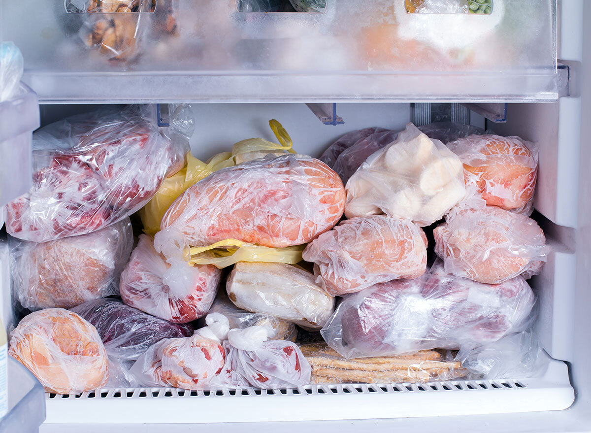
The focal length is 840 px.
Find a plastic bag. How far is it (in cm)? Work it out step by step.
Position in the image: (427, 315)
Endpoints: (321, 331), (534, 303)
Size in the image = √((534 − 321)² + (331 − 303)²) = 215 px
True size ≈ 23.2 cm
Distance from the camera = focal length × true size / size in the image = 840 × 23.2 / 215 = 90.6 cm
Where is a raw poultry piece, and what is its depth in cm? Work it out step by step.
Position in the image: (260, 204)
Endpoints: (164, 216), (343, 191)
Size in the image = √((343 − 164)² + (216 − 191)²) = 181 px
True size ≈ 19.3 cm
Distance from the camera = focal length × true size / size in the image = 840 × 19.3 / 181 = 89.6 cm
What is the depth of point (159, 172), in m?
0.94
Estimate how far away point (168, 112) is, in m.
1.00
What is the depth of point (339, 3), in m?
0.80
